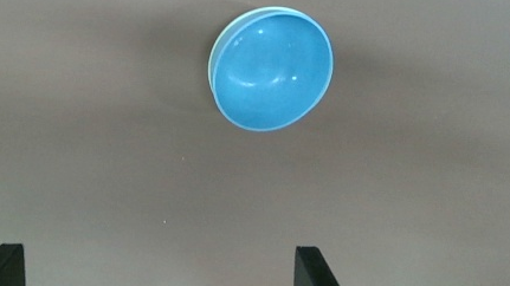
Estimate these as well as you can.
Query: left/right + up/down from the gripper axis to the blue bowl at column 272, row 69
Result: Right by 0.105 metres, then up by 0.046 metres.
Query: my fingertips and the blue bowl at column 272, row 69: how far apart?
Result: Around 0.394 metres.
